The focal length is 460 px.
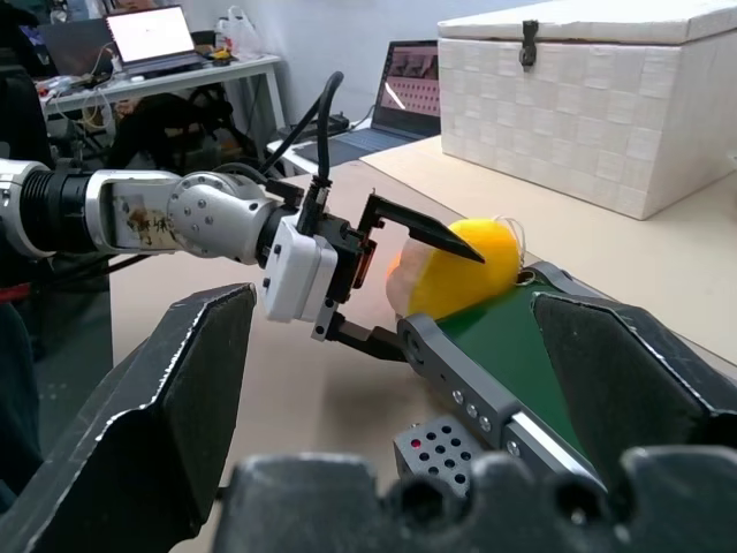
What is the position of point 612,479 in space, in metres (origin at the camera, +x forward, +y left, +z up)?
(0.076, -0.043, -0.035)

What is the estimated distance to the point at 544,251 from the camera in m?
0.44

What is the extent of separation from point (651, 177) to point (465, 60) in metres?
0.28

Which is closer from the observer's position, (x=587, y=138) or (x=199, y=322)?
(x=199, y=322)

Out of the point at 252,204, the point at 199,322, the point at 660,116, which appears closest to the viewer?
the point at 199,322

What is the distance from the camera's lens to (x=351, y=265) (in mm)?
267

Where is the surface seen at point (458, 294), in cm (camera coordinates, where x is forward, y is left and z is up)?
(30.0, -6.4, -1.3)

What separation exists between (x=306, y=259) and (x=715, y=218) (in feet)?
1.51

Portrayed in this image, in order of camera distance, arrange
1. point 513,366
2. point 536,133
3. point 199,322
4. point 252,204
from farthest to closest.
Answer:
1. point 536,133
2. point 252,204
3. point 513,366
4. point 199,322

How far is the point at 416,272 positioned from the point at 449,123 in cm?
43.5

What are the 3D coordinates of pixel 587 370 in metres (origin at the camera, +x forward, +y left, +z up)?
(0.081, -0.041, -0.017)

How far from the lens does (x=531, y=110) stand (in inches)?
20.74

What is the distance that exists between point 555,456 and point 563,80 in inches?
16.68

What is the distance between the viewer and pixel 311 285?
0.24 m

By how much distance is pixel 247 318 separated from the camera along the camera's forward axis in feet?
0.32

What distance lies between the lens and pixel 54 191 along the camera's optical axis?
29.3 centimetres

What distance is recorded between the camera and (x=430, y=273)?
30.1 centimetres

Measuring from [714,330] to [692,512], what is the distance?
362 millimetres

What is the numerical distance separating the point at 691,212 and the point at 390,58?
2.969ft

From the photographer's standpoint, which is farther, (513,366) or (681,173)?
(681,173)

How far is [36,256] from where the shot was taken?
0.31m

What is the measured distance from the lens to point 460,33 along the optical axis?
0.58m

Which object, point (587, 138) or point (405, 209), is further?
point (587, 138)
